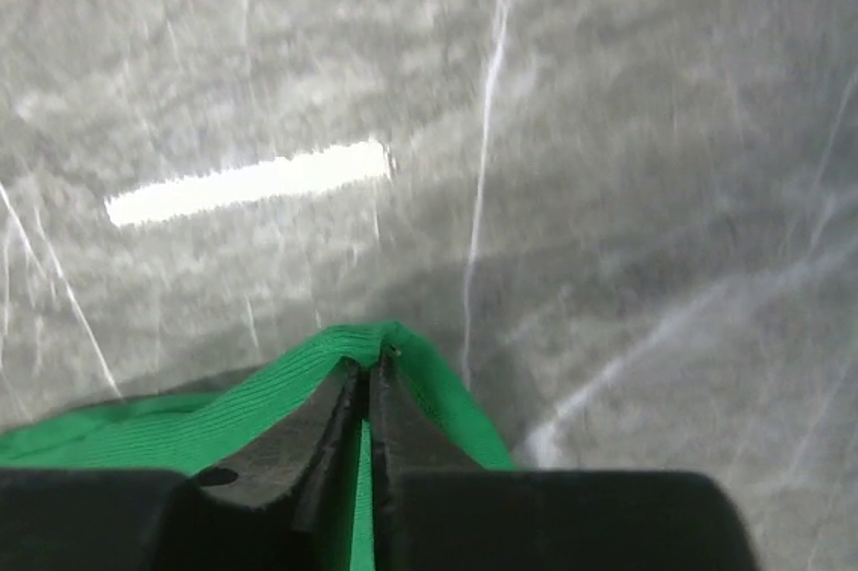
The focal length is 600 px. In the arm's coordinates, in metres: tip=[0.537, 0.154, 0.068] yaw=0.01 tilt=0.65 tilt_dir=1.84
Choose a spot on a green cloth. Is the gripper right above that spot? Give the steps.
Green cloth: at (169, 433)
Where the gripper would land: (400, 318)
Offset right in the picture ≈ -0.085 m
Offset up in the picture ≈ -0.048 m
Picture right, in the arm's axes = (cos(yaw), sin(yaw)) = (cos(0.01), sin(0.01)) = (1.000, 0.010)
Picture up, in the arm's axes = (-sin(yaw), cos(yaw)) = (-0.010, 1.000)
Move = offset right × picture right + offset up × picture up = -0.085 × (1.000, 0.010) + (-0.048) × (-0.010, 1.000) = (-0.085, -0.049) m
New position = tip + move = (0.537, 0.154) + (-0.085, -0.049) = (0.452, 0.105) m
Length of the move = √((-0.085)² + (-0.049)²) = 0.098 m
Lined up (within 0.02 m)? 0.098 ≥ 0.02, so no
